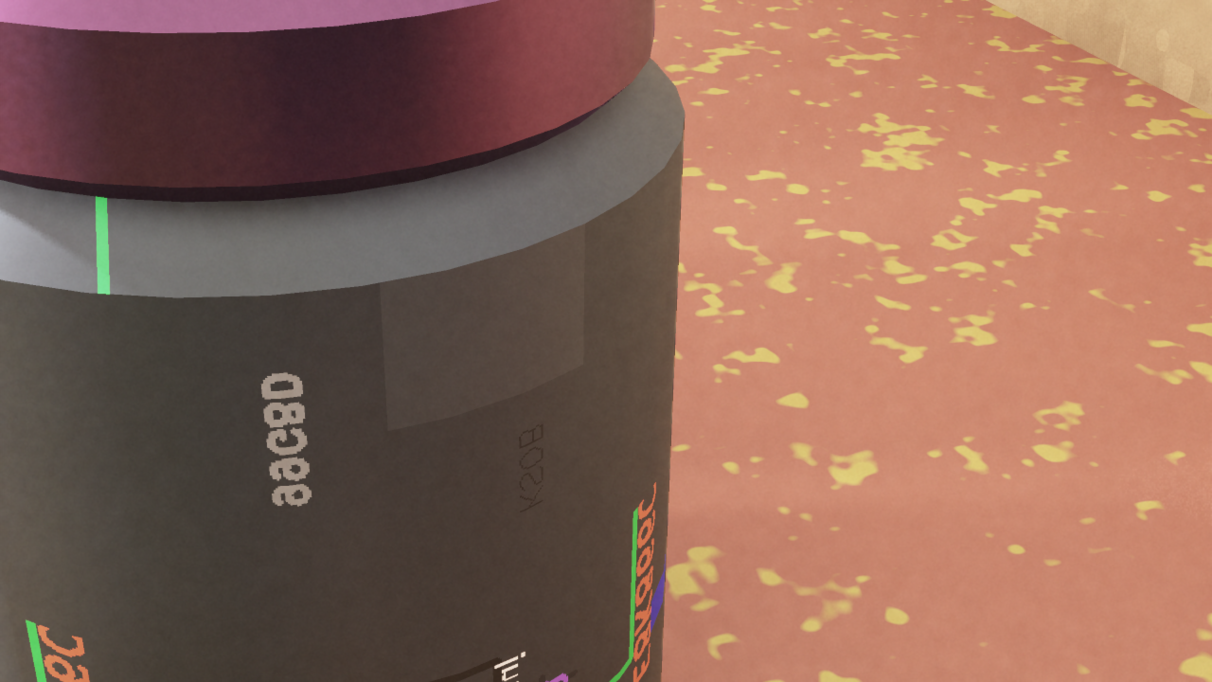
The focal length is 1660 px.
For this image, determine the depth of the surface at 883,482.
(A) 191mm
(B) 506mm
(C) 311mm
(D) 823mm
(C) 311mm
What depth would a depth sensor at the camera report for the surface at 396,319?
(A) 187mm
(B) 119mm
(B) 119mm
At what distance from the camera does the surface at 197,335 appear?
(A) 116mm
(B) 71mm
(A) 116mm
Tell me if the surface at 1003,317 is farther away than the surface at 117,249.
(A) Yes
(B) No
(A) Yes
